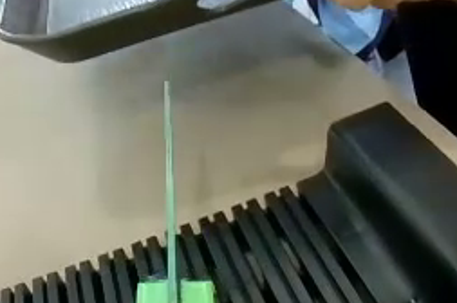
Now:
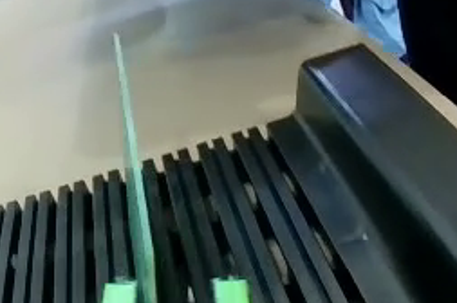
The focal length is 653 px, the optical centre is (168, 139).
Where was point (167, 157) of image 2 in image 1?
[203, 221]
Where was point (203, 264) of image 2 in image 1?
out of view
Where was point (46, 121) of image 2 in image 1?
[60, 170]
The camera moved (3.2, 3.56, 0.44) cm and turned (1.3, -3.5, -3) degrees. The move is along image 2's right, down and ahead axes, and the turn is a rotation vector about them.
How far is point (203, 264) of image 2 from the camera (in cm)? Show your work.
Match in image 1: out of view, so can't triangulate
Depth by eye ≈ 22.1 cm
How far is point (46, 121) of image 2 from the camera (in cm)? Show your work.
Match in image 1: (60, 170)
Lens distortion: small
With the camera's turn undone = (60, 170) rotated by (-1.3, 3.5, 3) degrees = (99, 180)
Parallax in y = 180 − 121 = 59 px
Pixels from centre = 180 − 139 = 41 px
Depth = (focal length × move down − pixels from centre × move ahead) ÷ parallax = (653 × 3.56 − 41 × 0.44) ÷ 59 = (2324.68 − 18.04) ÷ 59 = 2306.64 ÷ 59 = 39.1 cm
